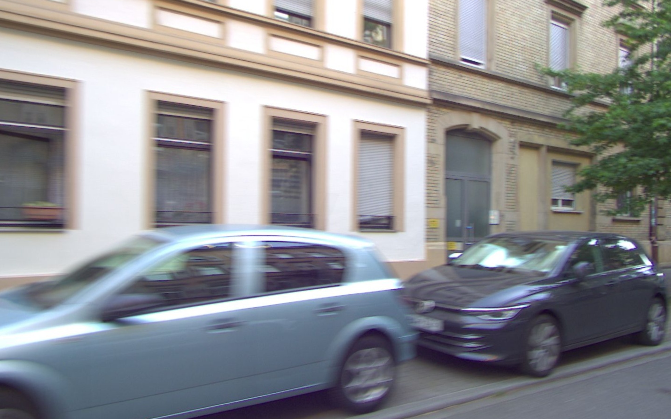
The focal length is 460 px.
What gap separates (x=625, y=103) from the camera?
9874mm

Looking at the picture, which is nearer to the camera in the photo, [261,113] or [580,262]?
[580,262]

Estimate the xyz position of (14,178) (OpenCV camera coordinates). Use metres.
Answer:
(-5.06, -0.47, 6.91)

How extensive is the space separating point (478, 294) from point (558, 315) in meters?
0.98

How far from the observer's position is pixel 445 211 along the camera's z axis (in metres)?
11.8

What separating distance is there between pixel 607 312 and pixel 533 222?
8398 mm

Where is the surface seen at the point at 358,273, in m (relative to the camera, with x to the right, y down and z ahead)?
(0.19, 0.52, 3.91)

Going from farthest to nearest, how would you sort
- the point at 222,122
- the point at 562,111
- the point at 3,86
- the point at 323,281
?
the point at 562,111, the point at 222,122, the point at 3,86, the point at 323,281

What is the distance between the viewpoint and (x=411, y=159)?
10796 millimetres

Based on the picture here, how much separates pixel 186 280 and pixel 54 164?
469 centimetres

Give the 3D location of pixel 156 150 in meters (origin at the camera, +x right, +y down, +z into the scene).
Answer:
(-3.24, -1.03, 8.11)

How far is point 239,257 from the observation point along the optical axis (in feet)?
10.7

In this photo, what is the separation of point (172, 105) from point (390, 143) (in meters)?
4.94

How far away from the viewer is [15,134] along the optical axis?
6.86 metres

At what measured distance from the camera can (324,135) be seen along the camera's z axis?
30.8 ft

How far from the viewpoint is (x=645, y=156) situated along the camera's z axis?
10.7m

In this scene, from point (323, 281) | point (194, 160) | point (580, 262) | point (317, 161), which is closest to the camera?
point (323, 281)

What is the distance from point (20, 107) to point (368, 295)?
652cm

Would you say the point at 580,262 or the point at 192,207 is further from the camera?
the point at 192,207

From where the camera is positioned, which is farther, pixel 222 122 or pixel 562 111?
pixel 562 111

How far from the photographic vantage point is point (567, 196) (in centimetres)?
1511

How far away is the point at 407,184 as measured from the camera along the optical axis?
35.2ft

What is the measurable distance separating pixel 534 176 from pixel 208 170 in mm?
9694
